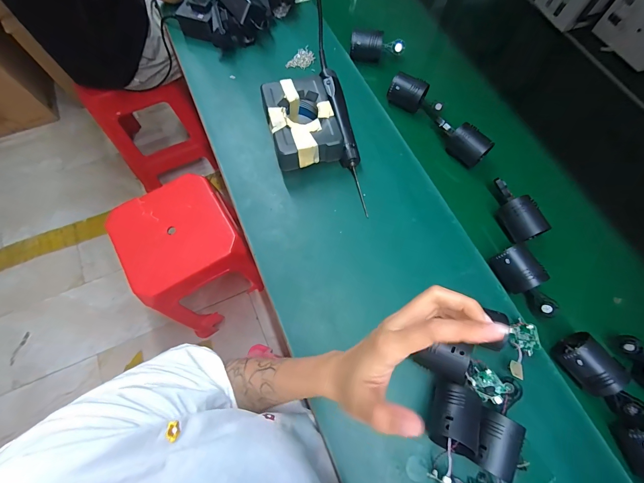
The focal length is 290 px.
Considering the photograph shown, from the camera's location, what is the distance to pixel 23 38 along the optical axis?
124.6 cm

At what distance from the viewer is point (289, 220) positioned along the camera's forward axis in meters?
0.534

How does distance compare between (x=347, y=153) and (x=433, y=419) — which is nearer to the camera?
(x=433, y=419)

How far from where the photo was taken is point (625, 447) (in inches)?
15.56

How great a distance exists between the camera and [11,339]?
1152mm

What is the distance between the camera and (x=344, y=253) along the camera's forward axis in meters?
0.542

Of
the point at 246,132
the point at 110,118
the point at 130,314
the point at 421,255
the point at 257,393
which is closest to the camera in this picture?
the point at 257,393

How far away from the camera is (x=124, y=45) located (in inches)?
35.64

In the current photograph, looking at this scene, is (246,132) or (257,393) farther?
(246,132)

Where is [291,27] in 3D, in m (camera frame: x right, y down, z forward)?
(-0.079, -0.547, 0.750)

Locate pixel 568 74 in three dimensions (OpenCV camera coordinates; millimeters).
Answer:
(627, -425, 745)

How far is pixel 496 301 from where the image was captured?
0.464 m

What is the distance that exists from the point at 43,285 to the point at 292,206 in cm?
132.2

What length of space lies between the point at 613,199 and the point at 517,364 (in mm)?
608

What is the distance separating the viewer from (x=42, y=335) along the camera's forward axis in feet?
3.894

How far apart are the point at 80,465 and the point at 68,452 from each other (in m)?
0.011

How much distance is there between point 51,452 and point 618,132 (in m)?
1.047

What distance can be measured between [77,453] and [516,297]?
54.2cm

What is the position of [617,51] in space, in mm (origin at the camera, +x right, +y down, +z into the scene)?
(689, -443, 683)

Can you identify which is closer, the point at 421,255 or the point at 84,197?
the point at 421,255

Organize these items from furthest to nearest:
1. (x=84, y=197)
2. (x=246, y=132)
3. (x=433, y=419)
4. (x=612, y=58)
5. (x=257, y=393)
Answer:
(x=84, y=197)
(x=612, y=58)
(x=246, y=132)
(x=433, y=419)
(x=257, y=393)

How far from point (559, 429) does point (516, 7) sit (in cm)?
105.5

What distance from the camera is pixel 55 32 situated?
0.800 metres
